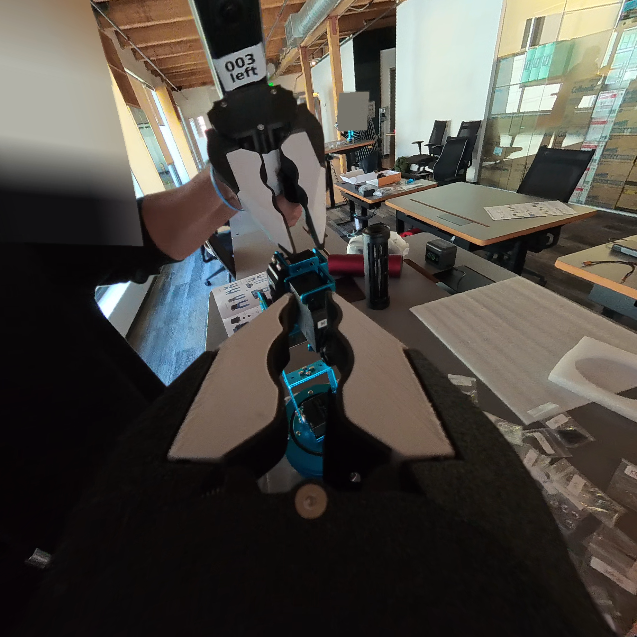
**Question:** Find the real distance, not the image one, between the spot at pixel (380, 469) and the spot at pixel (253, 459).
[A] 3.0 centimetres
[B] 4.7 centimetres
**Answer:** [A] 3.0 centimetres

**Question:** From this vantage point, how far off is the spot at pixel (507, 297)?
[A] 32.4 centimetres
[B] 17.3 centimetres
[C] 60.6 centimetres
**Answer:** [C] 60.6 centimetres

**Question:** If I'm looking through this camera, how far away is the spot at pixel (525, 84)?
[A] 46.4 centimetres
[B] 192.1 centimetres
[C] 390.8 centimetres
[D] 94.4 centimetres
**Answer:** [C] 390.8 centimetres

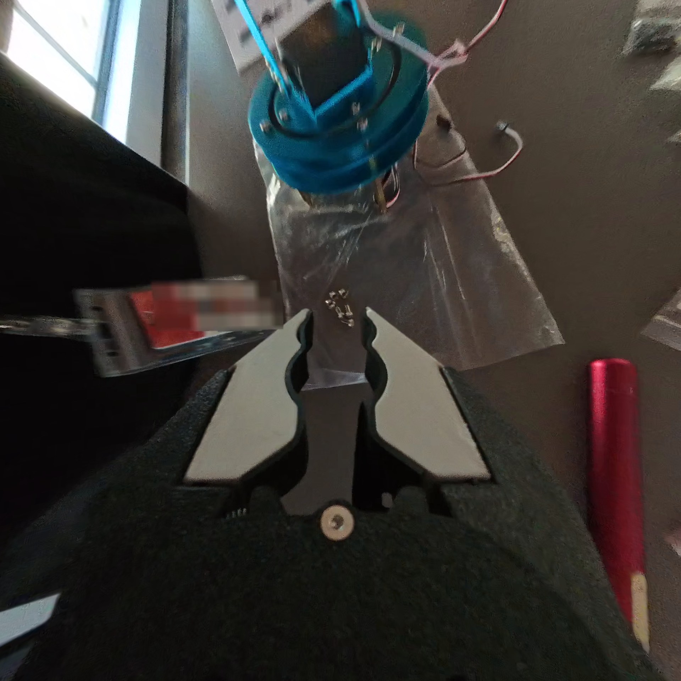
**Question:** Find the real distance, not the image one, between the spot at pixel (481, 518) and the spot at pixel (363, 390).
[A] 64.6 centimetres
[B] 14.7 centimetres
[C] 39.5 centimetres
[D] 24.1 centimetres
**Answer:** [B] 14.7 centimetres

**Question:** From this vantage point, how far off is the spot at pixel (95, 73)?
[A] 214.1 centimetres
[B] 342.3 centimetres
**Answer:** [A] 214.1 centimetres

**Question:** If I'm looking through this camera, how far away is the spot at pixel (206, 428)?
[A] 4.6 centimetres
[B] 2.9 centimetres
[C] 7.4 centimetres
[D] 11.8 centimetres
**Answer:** [C] 7.4 centimetres

